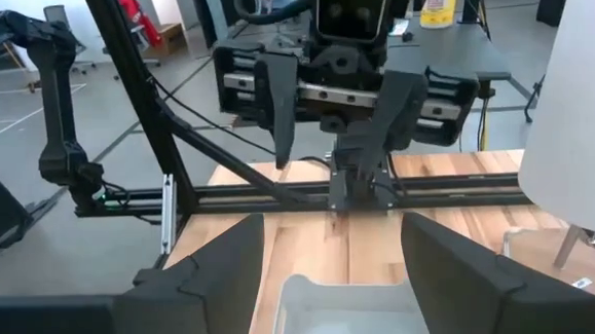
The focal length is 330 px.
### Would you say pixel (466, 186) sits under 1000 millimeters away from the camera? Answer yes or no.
Yes.

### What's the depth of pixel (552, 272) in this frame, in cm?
It's 44.8 centimeters away.

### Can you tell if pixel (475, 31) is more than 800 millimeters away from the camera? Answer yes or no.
Yes.

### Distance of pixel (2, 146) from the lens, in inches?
That's 127.4 inches.

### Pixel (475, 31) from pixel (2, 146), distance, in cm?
Looks like 406.2 centimeters.

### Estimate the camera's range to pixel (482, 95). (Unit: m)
Depth: 0.854 meters.

